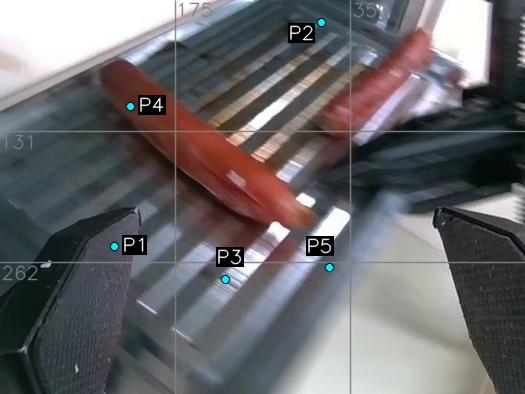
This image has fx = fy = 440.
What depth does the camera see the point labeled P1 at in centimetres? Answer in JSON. {"result_cm": 8.6}
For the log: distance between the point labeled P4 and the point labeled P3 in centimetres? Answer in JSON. {"result_cm": 7.7}
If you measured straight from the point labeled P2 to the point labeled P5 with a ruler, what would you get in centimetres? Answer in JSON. {"result_cm": 17.4}
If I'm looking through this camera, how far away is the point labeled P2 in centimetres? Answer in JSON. {"result_cm": 26.4}
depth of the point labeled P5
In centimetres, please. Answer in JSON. {"result_cm": 14.8}
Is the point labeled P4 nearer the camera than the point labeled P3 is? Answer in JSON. {"result": false}
